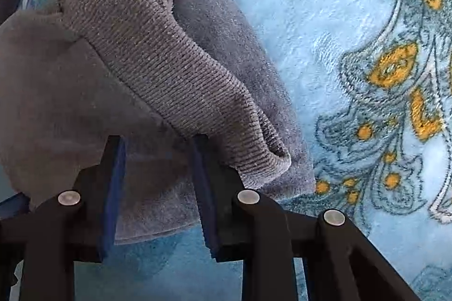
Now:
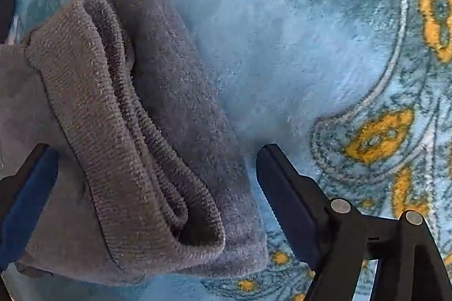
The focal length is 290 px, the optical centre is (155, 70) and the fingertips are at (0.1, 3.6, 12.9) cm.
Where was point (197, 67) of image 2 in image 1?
[241, 14]
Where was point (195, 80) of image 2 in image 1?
[242, 23]
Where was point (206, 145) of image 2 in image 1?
[259, 75]
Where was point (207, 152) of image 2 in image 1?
[260, 80]
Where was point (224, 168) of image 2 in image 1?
[275, 94]
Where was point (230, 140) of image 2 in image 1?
[274, 72]
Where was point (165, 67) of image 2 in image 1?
[217, 10]
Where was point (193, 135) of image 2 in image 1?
[247, 67]
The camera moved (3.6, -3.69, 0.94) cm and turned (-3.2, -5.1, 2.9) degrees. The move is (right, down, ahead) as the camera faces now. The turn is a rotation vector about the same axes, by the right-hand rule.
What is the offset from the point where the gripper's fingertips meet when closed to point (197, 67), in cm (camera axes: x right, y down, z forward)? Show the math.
Same point in image 1: (241, 14)
Lens distortion: small
Without the rotation = (241, 14) rotated by (3.2, 5.1, -2.9) degrees = (268, -10)
Shift in y = -10 - 67 = -77 px
Pixels from centre = -10 - 70 = -80 px
Depth = (focal length * move down - pixels from centre * move ahead) / shift = (290 * (-3.69) - (-80) * 0.94) / (-77) = (-1070.1 - (-75.2)) / (-77) = -994.9 / (-77) = 12.9 cm
Right of the camera = (x - centre x) * depth / focal length = (197 - 155) * 12.9 / 290 = 1.9 cm
Down from the camera = (y - centre y) * depth / focal length = (67 - 70) * 12.9 / 290 = -0.1 cm
From the fingertips = (right, down, depth) - fingertips = (1.9, -0.1, 12.9) - (0.1, 3.6, 12.9) = (1.8, -3.7, 0.0) cm
Between the fingers? no
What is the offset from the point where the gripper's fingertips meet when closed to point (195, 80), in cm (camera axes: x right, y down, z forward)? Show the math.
Same point in image 1: (242, 23)
Lens distortion: small
Without the rotation = (242, 23) rotated by (3.2, 5.1, -2.9) degrees = (269, -1)
Shift in y = -1 - 80 = -81 px
Pixels from centre = -1 - 70 = -71 px
Depth = (focal length * move down - pixels from centre * move ahead) / shift = (290 * (-3.69) - (-71) * 0.94) / (-81) = (-1070.1 - (-66.74)) / (-81) = -1003.36 / (-81) = 12.4 cm
Right of the camera = (x - centre x) * depth / focal length = (195 - 155) * 12.4 / 290 = 1.7 cm
Down from the camera = (y - centre y) * depth / focal length = (80 - 70) * 12.4 / 290 = 0.4 cm
From the fingertips = (right, down, depth) - fingertips = (1.7, 0.4, 12.4) - (0.1, 3.6, 12.9) = (1.6, -3.2, -0.5) cm
Between the fingers? no
